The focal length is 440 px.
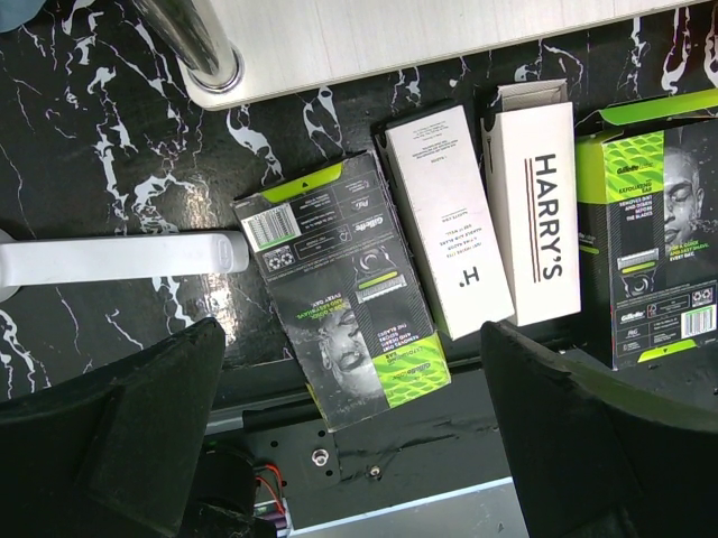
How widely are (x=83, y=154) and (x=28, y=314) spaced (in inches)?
4.96

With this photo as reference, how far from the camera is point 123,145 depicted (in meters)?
0.304

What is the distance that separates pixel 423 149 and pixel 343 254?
0.303 ft

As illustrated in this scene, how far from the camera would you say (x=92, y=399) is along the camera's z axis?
77 millimetres

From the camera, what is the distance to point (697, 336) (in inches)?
13.95

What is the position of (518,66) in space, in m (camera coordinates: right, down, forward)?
(0.122, -0.160, 0.335)

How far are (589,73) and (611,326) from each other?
20.2cm

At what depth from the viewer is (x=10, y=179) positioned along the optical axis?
0.298 metres

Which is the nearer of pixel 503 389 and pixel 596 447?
pixel 596 447

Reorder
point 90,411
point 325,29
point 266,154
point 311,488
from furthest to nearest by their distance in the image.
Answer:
1. point 311,488
2. point 266,154
3. point 325,29
4. point 90,411

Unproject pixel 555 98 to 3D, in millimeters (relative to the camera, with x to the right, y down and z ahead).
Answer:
(141, -127, 313)

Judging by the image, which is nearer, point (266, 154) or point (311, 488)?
point (266, 154)

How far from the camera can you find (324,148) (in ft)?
1.070

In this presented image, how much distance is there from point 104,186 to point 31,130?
56mm

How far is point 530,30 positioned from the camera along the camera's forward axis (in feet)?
0.879

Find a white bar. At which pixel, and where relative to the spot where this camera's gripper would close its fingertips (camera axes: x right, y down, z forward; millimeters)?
(125, 258), offset (-162, -30, 153)

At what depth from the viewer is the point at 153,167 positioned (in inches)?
12.21

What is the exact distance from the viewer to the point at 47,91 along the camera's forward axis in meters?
0.289
